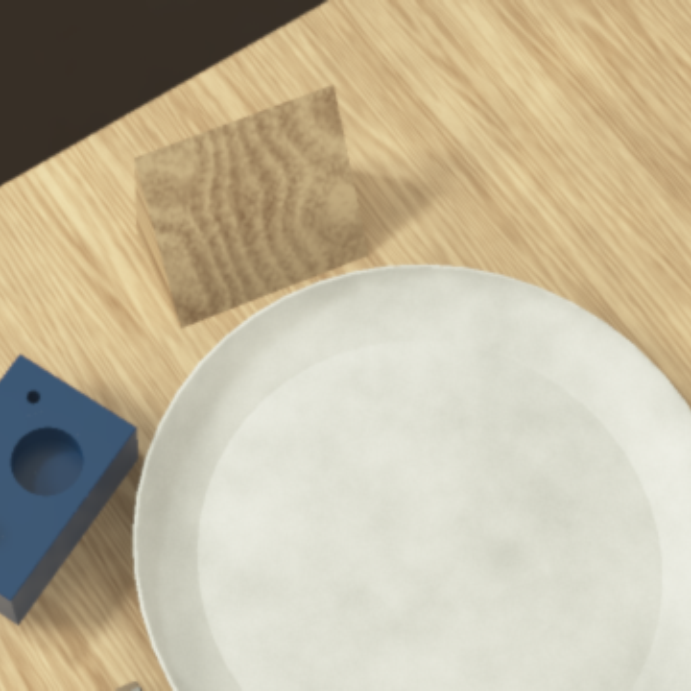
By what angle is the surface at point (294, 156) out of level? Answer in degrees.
54
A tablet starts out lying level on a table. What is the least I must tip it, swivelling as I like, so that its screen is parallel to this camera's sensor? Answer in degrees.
24
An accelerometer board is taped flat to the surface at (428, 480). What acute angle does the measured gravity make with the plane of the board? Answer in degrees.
90
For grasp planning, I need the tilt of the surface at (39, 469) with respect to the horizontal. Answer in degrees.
0
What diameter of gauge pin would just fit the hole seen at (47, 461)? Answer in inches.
1.1
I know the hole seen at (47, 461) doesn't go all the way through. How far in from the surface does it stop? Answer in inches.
0.5
